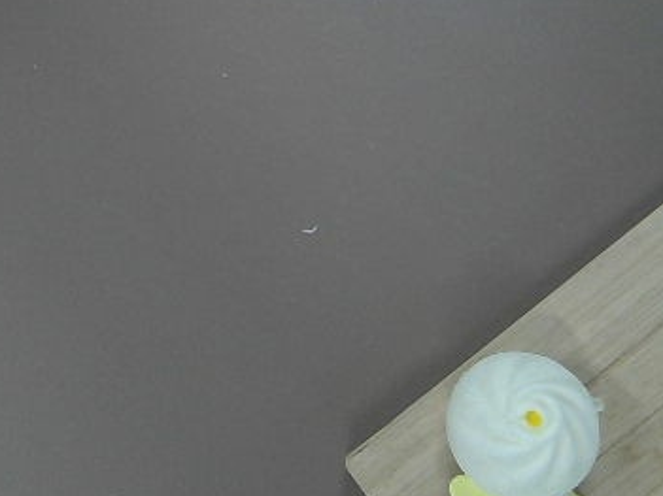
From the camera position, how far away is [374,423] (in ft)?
1.304

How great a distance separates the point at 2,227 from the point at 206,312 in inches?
4.54

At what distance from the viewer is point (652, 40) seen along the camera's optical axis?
1.432 feet

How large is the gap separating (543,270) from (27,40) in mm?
292

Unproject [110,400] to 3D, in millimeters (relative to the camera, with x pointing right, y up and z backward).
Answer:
(-103, -71, -407)

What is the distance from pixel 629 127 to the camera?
425mm

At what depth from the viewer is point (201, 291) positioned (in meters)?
0.418

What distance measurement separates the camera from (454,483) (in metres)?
0.368

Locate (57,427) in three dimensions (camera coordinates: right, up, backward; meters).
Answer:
(-0.127, -0.083, -0.406)

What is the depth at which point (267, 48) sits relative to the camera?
1.473 feet

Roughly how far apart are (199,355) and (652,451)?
0.199 metres

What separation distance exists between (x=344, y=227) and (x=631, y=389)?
14.4cm

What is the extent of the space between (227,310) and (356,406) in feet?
0.245

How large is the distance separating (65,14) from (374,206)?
0.200m

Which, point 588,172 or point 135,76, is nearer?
point 588,172

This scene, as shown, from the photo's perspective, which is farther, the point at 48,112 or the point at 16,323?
the point at 48,112

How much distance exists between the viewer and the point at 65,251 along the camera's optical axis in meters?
0.428

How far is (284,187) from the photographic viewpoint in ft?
1.408

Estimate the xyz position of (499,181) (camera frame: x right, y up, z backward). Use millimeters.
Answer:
(80, 32, -423)

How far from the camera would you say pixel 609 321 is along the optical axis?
0.389 metres

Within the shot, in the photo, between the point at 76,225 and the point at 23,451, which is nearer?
the point at 23,451
